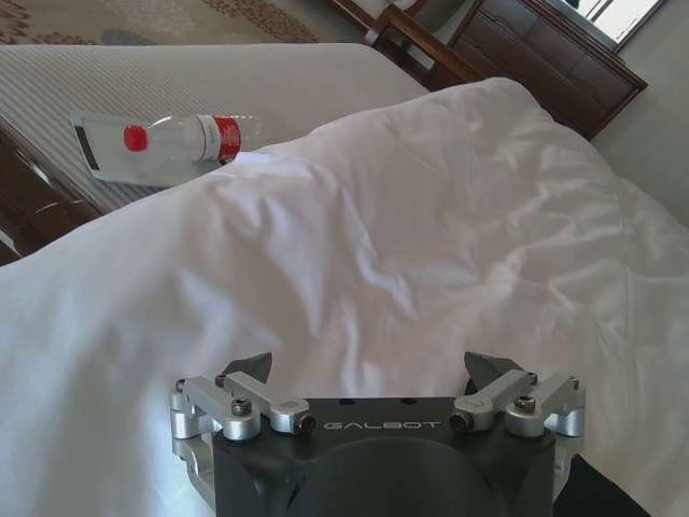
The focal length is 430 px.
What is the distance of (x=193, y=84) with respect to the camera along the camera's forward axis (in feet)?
2.503

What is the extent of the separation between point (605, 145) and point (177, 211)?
3.577 meters

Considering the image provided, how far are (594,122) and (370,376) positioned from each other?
117.84 inches

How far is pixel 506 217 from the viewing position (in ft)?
2.101

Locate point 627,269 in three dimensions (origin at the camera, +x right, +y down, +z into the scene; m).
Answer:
(0.481, 0.009, 0.724)

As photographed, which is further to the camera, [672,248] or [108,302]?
[672,248]

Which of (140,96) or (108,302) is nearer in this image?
(108,302)

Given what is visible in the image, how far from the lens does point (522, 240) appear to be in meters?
0.609

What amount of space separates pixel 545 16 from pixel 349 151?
9.303ft

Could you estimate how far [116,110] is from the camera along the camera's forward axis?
608mm

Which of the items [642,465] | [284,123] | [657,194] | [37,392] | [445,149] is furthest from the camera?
[657,194]

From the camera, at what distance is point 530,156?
3.043ft

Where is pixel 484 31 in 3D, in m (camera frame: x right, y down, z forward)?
(0.896, -1.513, 2.740)

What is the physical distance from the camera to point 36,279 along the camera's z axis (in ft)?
0.664

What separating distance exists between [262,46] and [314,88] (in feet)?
0.585

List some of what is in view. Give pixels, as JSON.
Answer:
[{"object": "clear plastic bottle", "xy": [184, 138]}]

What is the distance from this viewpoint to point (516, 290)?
1.522 feet

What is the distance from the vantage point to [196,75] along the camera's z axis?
79.1cm
